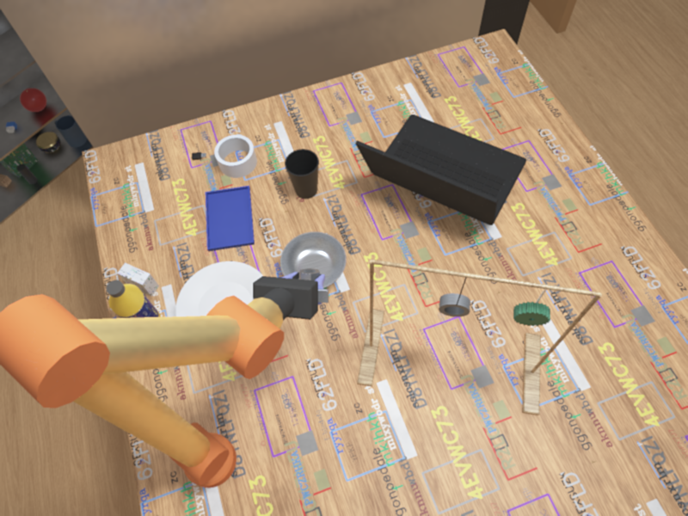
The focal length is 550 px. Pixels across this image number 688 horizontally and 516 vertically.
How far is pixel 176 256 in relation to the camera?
1.232 meters

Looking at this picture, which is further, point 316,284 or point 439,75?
point 439,75

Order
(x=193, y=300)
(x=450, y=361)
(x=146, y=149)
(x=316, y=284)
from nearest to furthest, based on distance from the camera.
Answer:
(x=316, y=284)
(x=450, y=361)
(x=193, y=300)
(x=146, y=149)

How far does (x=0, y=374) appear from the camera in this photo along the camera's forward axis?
1.750 meters

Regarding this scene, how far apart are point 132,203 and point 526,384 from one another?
965 mm

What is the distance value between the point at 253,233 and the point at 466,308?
1.848 ft

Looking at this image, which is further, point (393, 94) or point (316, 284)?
point (393, 94)

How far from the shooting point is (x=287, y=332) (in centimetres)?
113.4

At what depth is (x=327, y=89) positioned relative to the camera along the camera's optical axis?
1.461m

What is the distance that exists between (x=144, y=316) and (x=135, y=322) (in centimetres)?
57.9

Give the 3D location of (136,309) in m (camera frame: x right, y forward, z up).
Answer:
(-0.398, 1.053, -0.098)

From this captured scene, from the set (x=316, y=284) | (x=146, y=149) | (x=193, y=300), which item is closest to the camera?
(x=316, y=284)

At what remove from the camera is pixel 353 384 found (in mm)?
1075

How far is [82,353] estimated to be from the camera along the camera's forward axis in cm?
47.2

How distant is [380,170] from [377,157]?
95 mm

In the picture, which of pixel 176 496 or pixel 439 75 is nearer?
pixel 176 496

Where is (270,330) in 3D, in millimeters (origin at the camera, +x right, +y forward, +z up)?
(-85, 636, -84)

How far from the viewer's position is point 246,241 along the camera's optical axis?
124.0cm

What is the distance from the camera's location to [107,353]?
0.502 m

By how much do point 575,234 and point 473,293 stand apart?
0.279 m

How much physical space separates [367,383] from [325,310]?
0.180 metres

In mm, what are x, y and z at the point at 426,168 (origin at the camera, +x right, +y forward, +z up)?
(197, 1307, 214)

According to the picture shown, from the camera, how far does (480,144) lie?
1.334 metres
